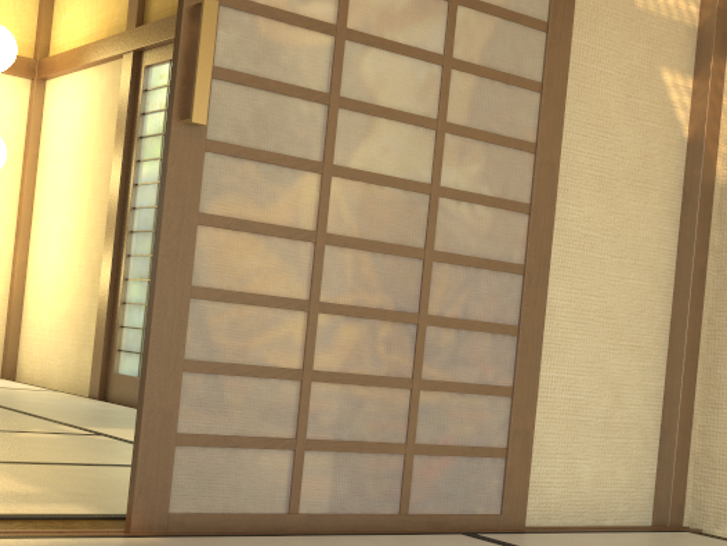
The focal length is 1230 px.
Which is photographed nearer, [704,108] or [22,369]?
[704,108]

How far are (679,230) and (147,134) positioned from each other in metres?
4.23

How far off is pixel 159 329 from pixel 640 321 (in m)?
1.87

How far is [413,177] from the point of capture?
3397 mm

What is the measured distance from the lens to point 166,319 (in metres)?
2.91

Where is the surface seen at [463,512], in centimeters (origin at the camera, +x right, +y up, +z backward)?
(29, -69, -353)

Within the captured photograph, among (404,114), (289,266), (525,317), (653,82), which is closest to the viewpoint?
(289,266)

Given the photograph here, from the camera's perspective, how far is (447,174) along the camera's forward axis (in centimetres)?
347

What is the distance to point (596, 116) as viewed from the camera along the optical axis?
3988mm

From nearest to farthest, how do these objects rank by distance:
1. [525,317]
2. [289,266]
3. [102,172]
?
[289,266], [525,317], [102,172]

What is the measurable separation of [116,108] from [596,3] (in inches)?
183

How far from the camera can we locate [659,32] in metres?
4.17

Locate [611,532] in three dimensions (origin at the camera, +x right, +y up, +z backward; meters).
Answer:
(0.76, -0.80, -3.81)

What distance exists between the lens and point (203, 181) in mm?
2987

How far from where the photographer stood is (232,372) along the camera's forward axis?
120 inches

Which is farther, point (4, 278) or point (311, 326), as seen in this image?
point (4, 278)

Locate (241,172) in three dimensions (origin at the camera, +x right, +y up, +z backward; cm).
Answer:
(-31, 25, -305)

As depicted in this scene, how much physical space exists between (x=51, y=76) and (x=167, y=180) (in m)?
6.27

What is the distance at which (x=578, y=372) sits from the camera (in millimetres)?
3956

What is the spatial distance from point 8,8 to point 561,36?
6.17 m

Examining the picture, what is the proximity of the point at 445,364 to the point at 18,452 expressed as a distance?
1.69 m

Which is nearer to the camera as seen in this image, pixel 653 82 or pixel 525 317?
pixel 525 317

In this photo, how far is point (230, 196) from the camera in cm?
304
